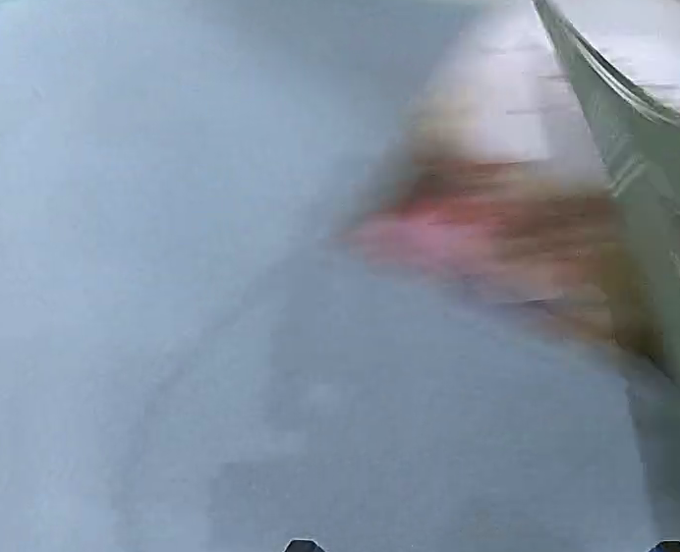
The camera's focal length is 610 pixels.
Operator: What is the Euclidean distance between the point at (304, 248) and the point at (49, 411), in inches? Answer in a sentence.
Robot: Between the point at (304, 248) and the point at (49, 411), the distance is 3.8 in.
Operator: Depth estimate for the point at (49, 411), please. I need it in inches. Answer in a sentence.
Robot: The point at (49, 411) lies at roughly 6.5 in from the camera.
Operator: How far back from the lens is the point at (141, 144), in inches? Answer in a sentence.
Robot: From the look of it, the point at (141, 144) is 8.7 in from the camera.
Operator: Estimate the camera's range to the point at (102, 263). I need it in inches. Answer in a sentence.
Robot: The point at (102, 263) lies at roughly 7.6 in from the camera.
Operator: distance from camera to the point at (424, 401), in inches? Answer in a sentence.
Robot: Along the camera's viewing axis, the point at (424, 401) is 6.9 in out.
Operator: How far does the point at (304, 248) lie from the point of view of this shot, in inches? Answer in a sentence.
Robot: In camera coordinates, the point at (304, 248) has a depth of 7.9 in.
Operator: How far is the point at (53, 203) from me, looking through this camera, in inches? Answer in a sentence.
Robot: The point at (53, 203) sits 8.1 in from the camera.
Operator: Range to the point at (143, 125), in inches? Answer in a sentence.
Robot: From the look of it, the point at (143, 125) is 9.0 in from the camera.
